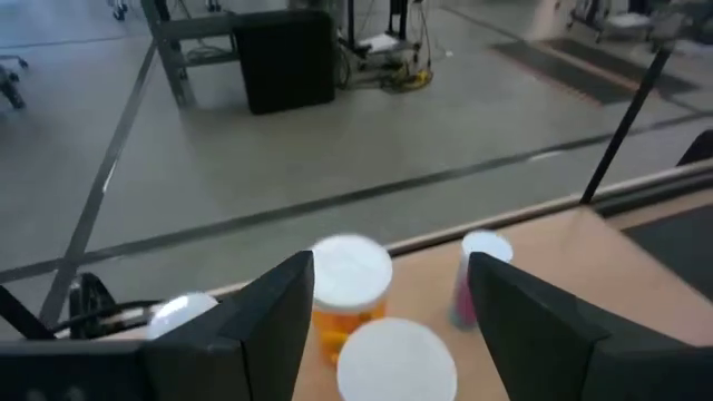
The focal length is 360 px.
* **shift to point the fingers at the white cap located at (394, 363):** 3 millimeters to the right / 50 millimeters down
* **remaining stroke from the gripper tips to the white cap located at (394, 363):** 12 millimeters
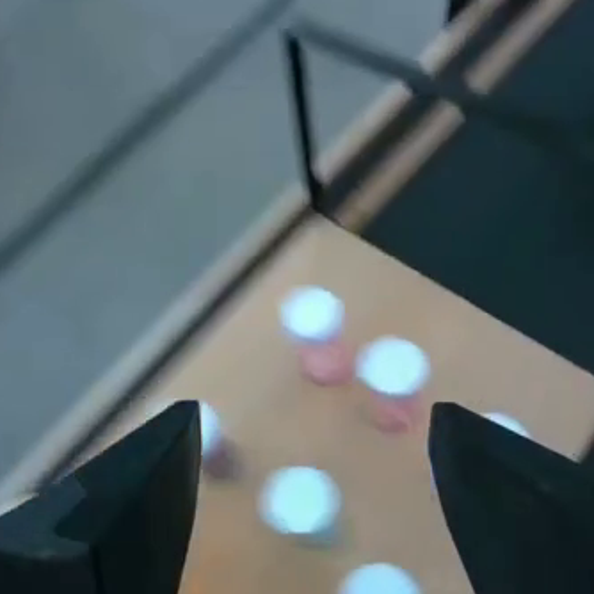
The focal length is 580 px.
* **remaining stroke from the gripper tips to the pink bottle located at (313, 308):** 152 millimeters
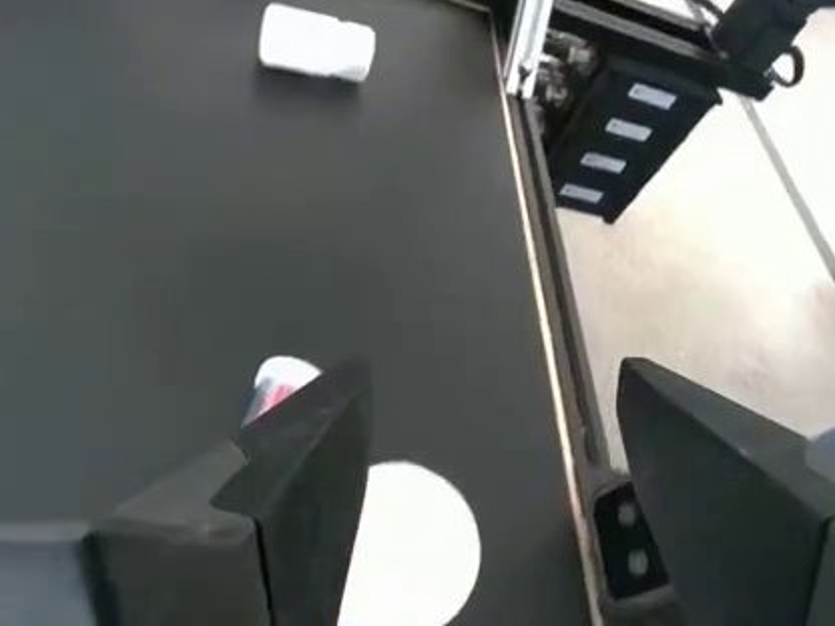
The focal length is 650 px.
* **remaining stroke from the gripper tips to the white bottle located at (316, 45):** 301 millimeters
